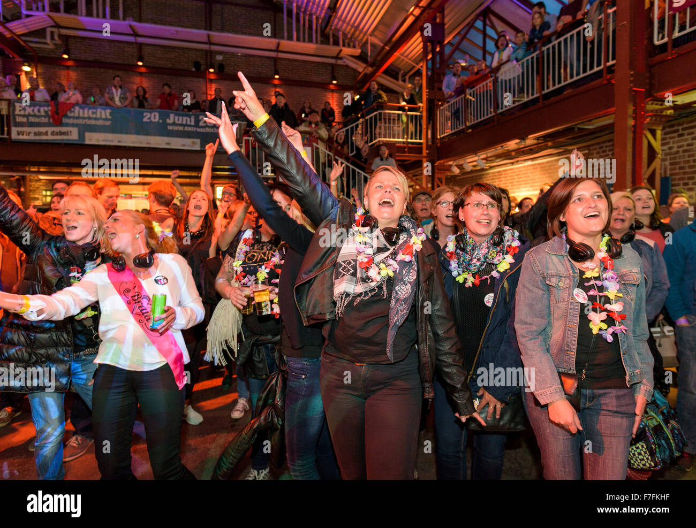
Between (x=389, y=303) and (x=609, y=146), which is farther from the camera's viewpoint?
(x=609, y=146)

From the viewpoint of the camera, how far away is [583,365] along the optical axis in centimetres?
194

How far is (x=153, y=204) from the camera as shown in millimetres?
4195

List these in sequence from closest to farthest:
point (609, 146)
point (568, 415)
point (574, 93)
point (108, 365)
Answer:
1. point (568, 415)
2. point (108, 365)
3. point (574, 93)
4. point (609, 146)

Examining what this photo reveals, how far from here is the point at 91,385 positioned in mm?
2799

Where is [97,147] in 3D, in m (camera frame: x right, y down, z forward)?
(-6.01, -2.79, 10.18)

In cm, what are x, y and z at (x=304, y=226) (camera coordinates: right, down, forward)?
(-24, -21, 235)

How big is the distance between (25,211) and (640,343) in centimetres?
365

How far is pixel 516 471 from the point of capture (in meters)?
3.25

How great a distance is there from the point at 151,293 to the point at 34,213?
2596 millimetres

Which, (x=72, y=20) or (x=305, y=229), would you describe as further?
(x=72, y=20)

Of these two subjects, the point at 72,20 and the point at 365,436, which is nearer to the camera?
the point at 365,436

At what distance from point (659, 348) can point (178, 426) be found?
378 centimetres

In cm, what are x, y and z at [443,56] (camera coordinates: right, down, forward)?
(266, -576, 1181)

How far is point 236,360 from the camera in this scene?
3326 millimetres

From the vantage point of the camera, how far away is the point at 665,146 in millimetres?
8359

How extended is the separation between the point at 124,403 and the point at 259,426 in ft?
2.59

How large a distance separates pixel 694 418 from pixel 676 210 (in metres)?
2.32

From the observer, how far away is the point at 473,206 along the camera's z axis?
8.54 ft

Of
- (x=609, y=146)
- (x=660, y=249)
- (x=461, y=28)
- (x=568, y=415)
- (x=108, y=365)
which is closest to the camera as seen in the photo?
(x=568, y=415)

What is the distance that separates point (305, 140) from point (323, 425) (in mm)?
7766

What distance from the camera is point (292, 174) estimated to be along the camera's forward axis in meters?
2.03

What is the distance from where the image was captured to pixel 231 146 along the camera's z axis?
6.50ft
